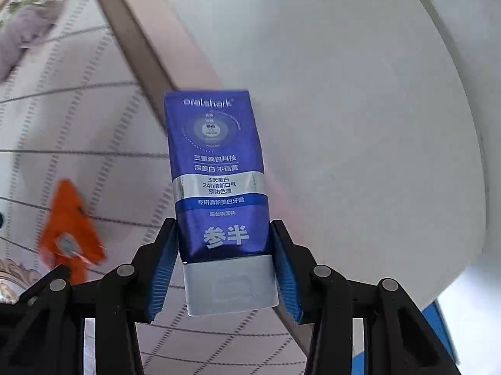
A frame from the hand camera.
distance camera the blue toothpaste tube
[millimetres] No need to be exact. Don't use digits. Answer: one hundred thirteen millimetres
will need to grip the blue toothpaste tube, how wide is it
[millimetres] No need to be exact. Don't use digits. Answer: forty-six millimetres
